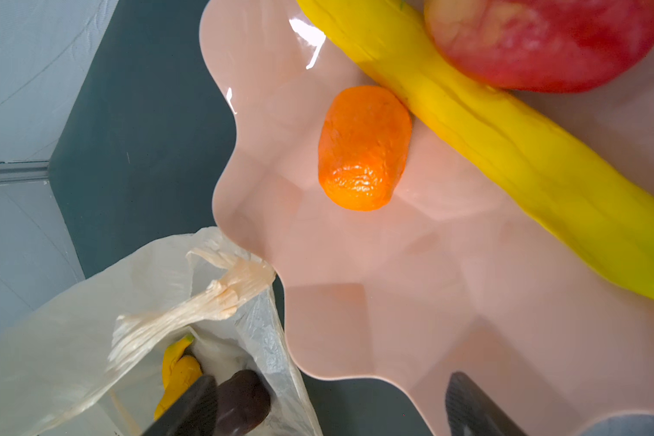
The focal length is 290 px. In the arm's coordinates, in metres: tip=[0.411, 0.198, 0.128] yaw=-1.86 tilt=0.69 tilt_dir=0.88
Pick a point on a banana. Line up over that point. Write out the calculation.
Banana: pixel (509, 154)
Where the gripper would land: (418, 292)
Gap right in the picture ≈ 0.036 m
Gap up in the picture ≈ 0.070 m
Picture right, in the arm's axes = (cos(yaw), sin(yaw)) = (cos(-1.86), sin(-1.86)) = (-0.285, -0.958)
Picture up, in the arm's axes = (-sin(yaw), cos(yaw)) = (0.958, -0.285)
Move = gap right × picture right + gap up × picture up = 0.036 × (-0.285, -0.958) + 0.070 × (0.958, -0.285) = (0.057, -0.054) m
New position = tip + move = (0.411, 0.198) + (0.057, -0.054) = (0.468, 0.144) m
Distance to move = √(0.057² + (-0.054)²) = 0.079 m
Lined up before the move (within 0.02 m)? 0.079 ≥ 0.02, so no
